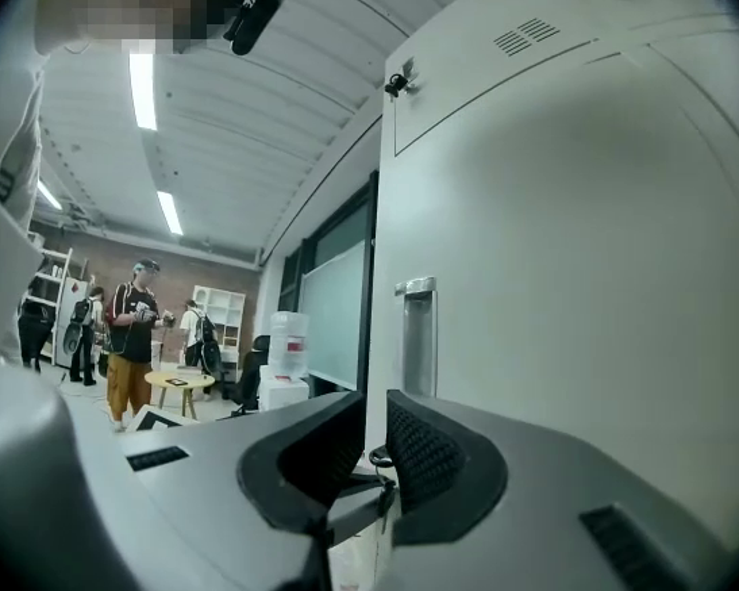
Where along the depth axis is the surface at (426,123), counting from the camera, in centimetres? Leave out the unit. 19.6
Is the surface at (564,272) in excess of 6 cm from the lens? yes
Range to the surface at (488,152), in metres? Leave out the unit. 0.131
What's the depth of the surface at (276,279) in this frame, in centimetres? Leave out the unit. 359.4
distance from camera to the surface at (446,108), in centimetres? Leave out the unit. 17.2
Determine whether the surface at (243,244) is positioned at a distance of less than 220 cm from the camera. no
